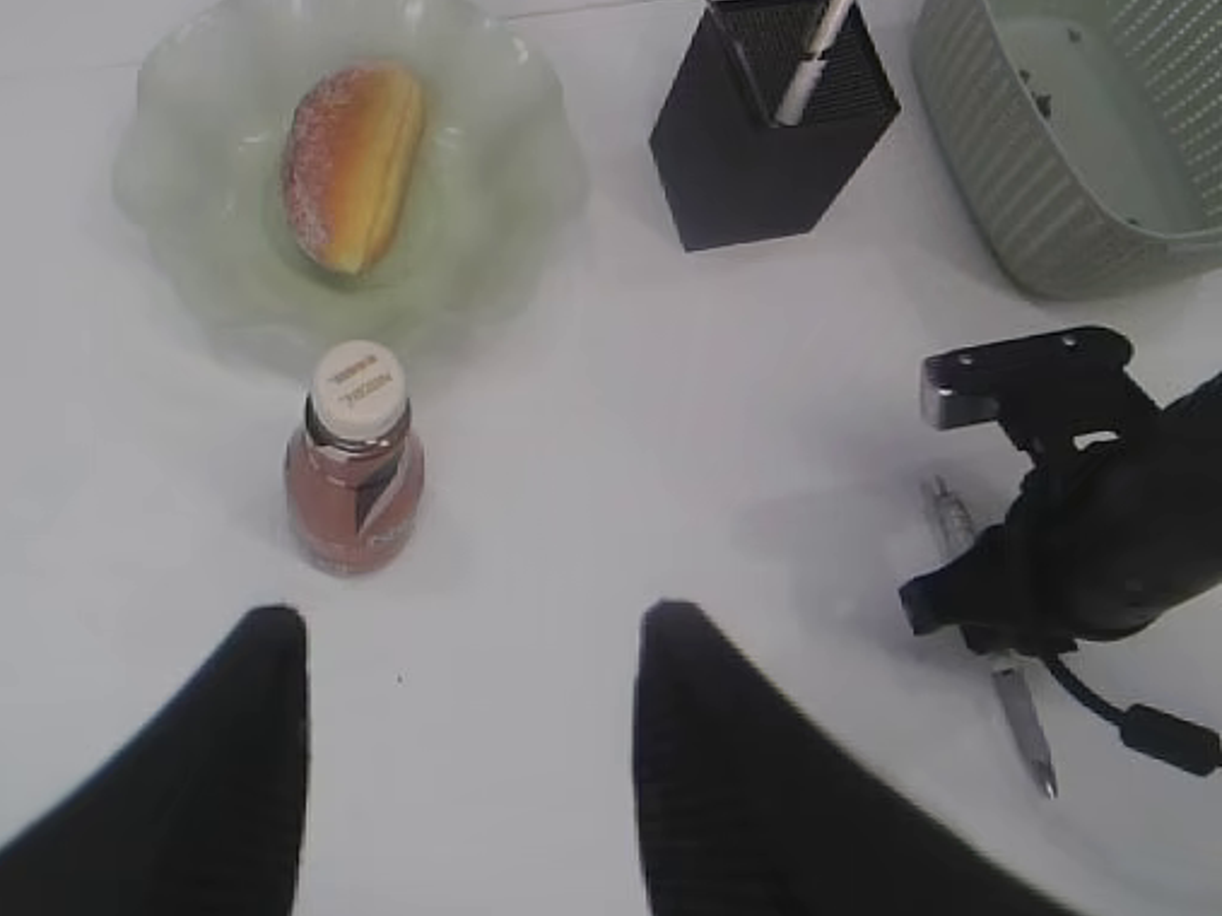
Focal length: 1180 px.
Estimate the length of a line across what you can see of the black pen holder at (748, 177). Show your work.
Physical size ≈ 12.5 cm
Opposite edges: (651, 133), (892, 95)
Size in the image = √((892 − 651)² + (133 − 95)²) = 244 px
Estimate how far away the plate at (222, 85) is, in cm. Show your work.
Physical size ≈ 21.5 cm
Opposite edges: (159, 260), (549, 65)
Size in the image = √((549 − 159)² + (260 − 65)²) = 436 px
Distance from the camera = focal length × physical size / size in the image = 1180 × 21.5 / 436 = 58.2 cm
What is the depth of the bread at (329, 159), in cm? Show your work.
Physical size ≈ 5.7 cm
Opposite edges: (288, 149), (407, 178)
Size in the image = √((407 − 288)² + (178 − 149)²) = 122 px
Distance from the camera = focal length × physical size / size in the image = 1180 × 5.7 / 122 = 55.1 cm
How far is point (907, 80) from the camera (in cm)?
67.2
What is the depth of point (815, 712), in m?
0.526
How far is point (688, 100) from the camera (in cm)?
57.8
